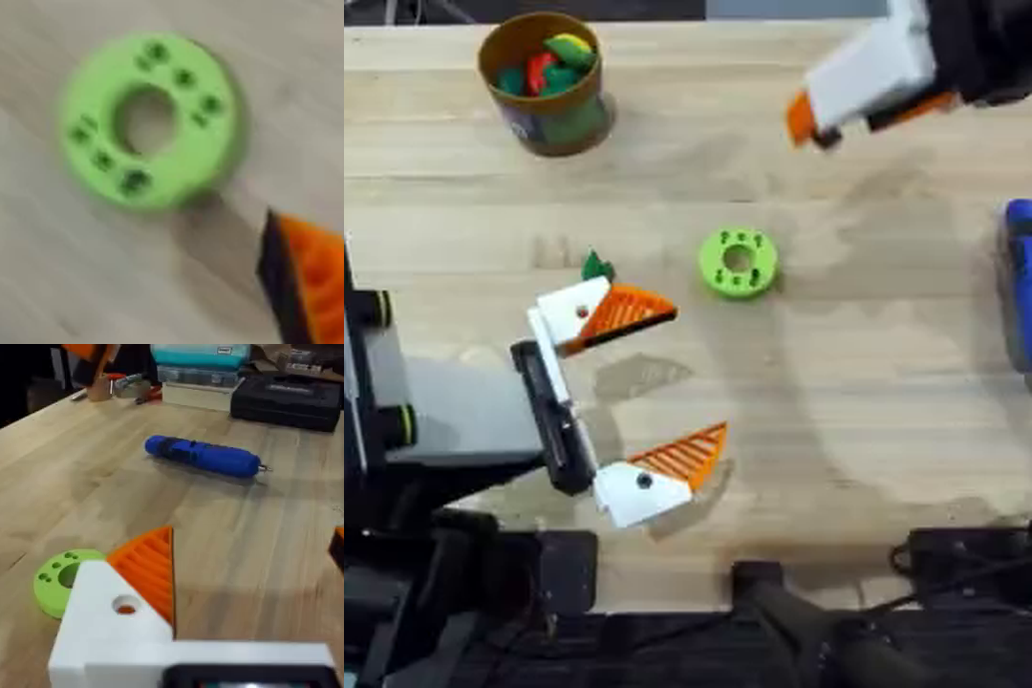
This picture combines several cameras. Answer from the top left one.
What's the z-distance of the spot at column 205, row 74 from the camera?
Depth: 15.2 in.

How far is the spot at column 135, row 144 from where the picture was taken?
About 16.2 in from the camera.

Tell me if the spot at column 92, row 221 is nearer to the camera than 11 in. Return a boolean.
false

does the spot at column 122, row 79 sit further than 10 in away from the lens
Return a boolean.
true

